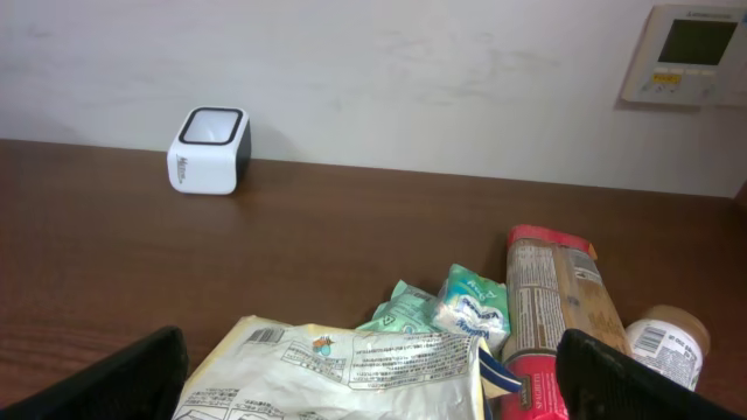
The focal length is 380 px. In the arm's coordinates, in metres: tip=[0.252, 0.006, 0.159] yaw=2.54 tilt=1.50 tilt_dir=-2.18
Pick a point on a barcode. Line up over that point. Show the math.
Barcode: pixel (263, 336)
Where the gripper would land: below the picture
Error right in the picture ≈ -0.070 m
Error up in the picture ≈ 0.127 m
Picture right, in the arm's axes = (cos(yaw), sin(yaw)) = (cos(2.54), sin(2.54)) = (-0.824, 0.566)
Picture up, in the arm's axes = (-sin(yaw), cos(yaw)) = (-0.566, -0.824)
Move = error right · picture right + error up · picture up = -0.070 · (-0.824, 0.566) + 0.127 · (-0.566, -0.824) = (-0.014, -0.144) m
New position = tip + move = (0.252, 0.006) + (-0.014, -0.144) = (0.238, -0.138) m
Distance to move = √((-0.014)² + (-0.144)²) = 0.145 m
Lined up to begin with (within 0.02 m)? 0.145 ≥ 0.02, so no
